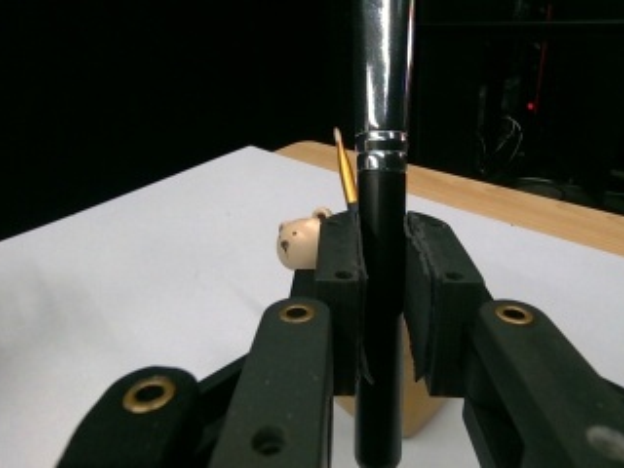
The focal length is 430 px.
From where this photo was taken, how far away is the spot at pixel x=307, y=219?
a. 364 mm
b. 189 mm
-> b
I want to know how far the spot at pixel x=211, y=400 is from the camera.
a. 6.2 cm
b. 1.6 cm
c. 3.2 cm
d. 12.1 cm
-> a
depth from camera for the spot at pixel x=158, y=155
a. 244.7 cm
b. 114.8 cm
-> b
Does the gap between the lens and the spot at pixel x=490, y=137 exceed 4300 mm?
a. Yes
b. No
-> b
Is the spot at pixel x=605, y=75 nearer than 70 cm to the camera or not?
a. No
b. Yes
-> a
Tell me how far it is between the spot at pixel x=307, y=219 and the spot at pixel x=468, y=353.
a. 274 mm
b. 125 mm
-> b
